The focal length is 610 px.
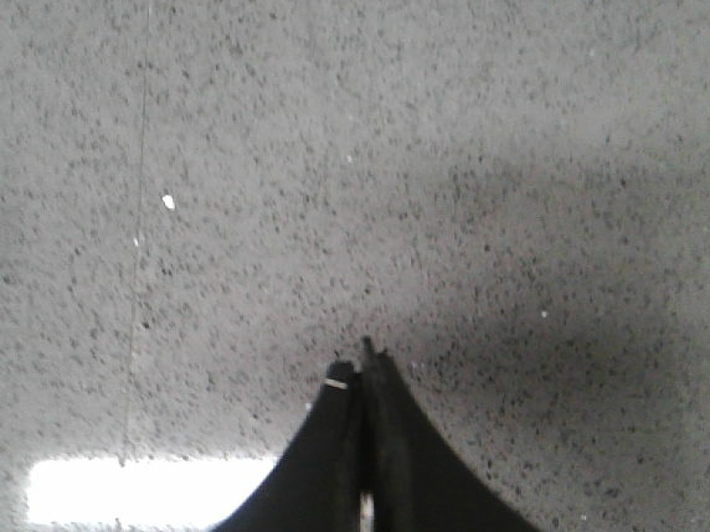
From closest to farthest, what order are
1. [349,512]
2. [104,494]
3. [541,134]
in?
[349,512] < [104,494] < [541,134]

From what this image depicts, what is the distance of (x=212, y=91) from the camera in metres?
0.283

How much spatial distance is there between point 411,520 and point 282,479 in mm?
18

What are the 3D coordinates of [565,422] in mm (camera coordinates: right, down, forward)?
(86, 64, 256)

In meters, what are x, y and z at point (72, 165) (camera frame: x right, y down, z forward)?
(-0.129, -0.046, 0.279)

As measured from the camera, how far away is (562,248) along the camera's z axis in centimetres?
26.7

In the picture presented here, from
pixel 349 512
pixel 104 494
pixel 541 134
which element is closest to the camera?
pixel 349 512

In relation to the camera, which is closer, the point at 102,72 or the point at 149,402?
the point at 149,402

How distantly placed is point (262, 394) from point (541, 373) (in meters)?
0.117

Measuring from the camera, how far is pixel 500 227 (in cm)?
26.9

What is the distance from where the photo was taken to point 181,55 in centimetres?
28.6

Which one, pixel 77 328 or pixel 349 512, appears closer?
pixel 349 512

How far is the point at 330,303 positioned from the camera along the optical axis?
266 millimetres

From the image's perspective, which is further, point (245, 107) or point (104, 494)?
point (245, 107)

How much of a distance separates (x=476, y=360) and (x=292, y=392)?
3.09 inches

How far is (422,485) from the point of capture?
0.244 feet

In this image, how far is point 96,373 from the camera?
263 mm

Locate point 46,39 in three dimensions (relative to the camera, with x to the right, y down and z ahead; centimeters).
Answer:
(-14.7, -10.8, 28.9)

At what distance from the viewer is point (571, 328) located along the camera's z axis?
26.2 centimetres

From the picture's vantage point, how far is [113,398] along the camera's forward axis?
0.858ft

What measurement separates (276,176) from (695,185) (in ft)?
0.610

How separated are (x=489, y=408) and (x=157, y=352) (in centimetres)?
14.2

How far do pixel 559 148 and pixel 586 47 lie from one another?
5.1 centimetres
